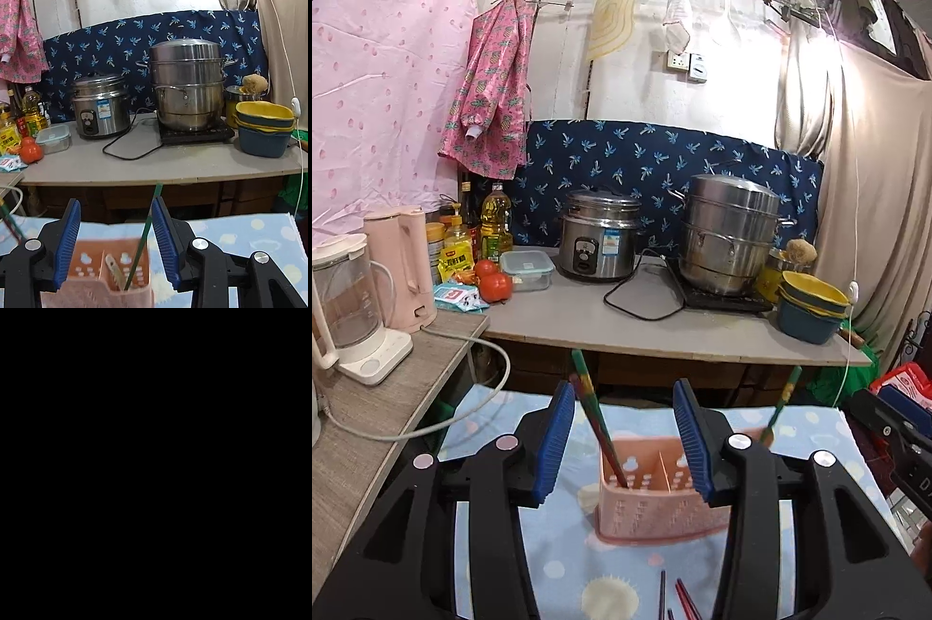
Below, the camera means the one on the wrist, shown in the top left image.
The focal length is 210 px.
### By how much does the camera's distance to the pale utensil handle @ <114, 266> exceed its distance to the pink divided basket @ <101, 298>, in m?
0.043

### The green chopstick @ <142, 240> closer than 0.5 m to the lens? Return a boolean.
true

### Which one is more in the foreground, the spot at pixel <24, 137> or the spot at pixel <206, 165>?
spot at pixel <206, 165>

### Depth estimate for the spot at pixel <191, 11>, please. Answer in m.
0.873

